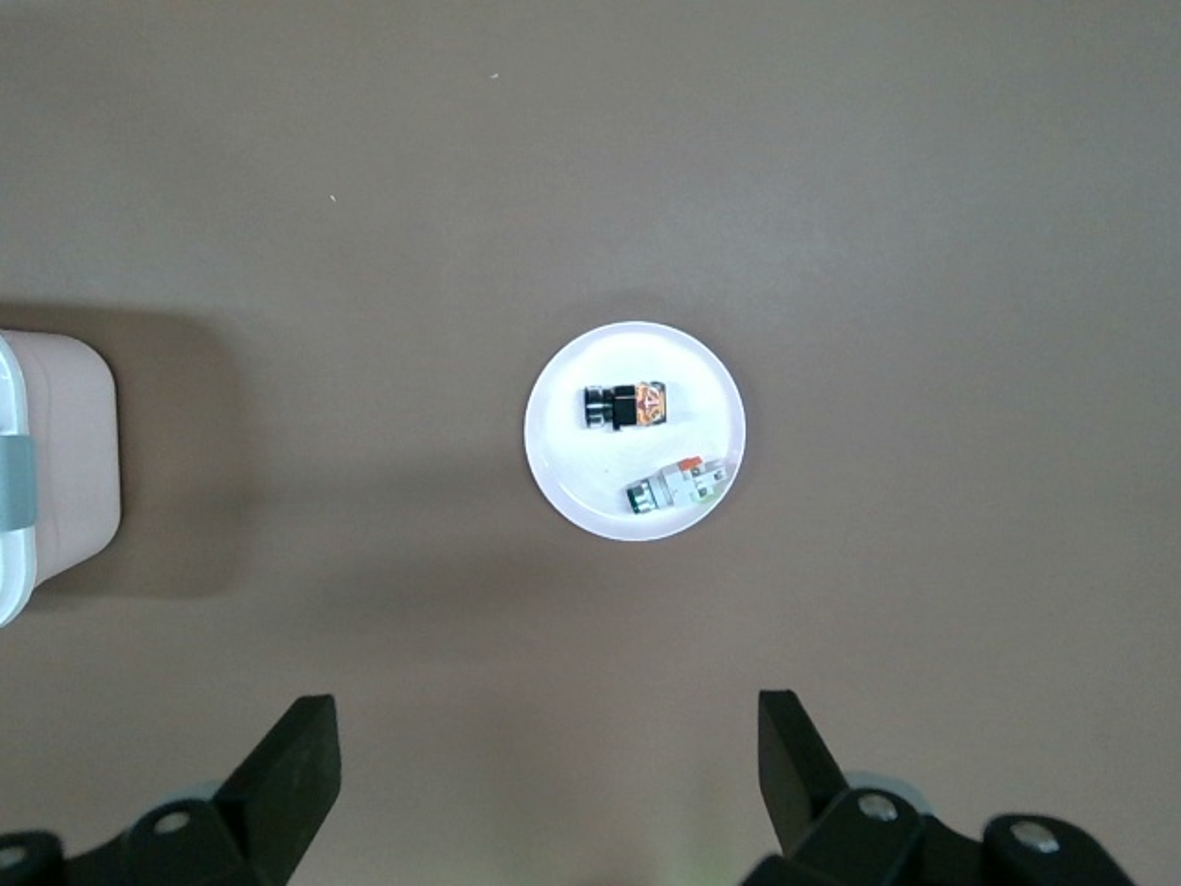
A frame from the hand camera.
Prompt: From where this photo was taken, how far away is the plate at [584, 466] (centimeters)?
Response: The depth is 62.1 centimeters.

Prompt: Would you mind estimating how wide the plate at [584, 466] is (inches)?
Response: The plate at [584, 466]: about 7.3 inches.

